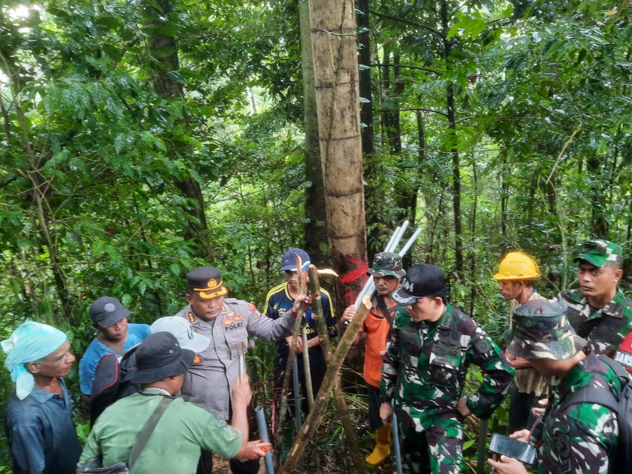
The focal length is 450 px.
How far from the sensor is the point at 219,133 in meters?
8.26

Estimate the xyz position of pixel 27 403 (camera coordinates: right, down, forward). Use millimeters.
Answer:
(-1558, 897, 2441)

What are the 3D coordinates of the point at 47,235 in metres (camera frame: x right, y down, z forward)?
(-2.26, -0.02, 3.80)

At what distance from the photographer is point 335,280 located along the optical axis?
3735mm

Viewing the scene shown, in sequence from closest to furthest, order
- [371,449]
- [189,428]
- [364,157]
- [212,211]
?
[189,428] → [371,449] → [364,157] → [212,211]

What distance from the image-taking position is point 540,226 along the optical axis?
5648mm

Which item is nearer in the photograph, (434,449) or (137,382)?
(137,382)

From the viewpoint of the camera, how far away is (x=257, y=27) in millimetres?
6805

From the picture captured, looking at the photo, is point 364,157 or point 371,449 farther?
point 364,157

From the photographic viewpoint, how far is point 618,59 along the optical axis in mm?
4387

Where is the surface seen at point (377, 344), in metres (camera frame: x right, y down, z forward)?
(0.53, 0.93, 3.83)

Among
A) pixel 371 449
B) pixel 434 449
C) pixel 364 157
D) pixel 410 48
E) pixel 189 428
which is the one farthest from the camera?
pixel 410 48

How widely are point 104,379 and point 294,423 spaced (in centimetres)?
206

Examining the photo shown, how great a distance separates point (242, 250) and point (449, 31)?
318cm

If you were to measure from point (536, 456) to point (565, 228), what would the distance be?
3660 mm

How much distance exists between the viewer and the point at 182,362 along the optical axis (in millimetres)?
2232

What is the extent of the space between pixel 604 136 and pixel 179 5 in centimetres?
593

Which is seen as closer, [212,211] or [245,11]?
[245,11]

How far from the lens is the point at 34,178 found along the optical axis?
3.83 m

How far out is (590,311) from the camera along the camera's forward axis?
318 centimetres

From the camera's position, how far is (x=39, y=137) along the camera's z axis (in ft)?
12.8

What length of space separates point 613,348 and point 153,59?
4651mm

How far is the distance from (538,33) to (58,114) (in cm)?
437
